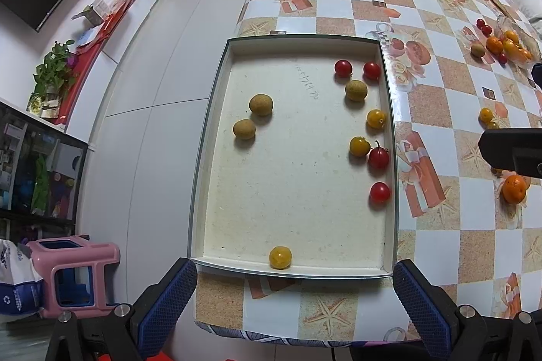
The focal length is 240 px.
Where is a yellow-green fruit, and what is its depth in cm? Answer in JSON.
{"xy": [260, 104], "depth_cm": 25.5}
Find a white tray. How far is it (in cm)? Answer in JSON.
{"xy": [292, 187], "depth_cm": 25.8}
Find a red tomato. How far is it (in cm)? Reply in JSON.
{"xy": [341, 67], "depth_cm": 26.3}
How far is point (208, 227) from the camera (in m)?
0.26
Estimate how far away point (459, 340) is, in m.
0.05
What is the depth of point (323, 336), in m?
0.23
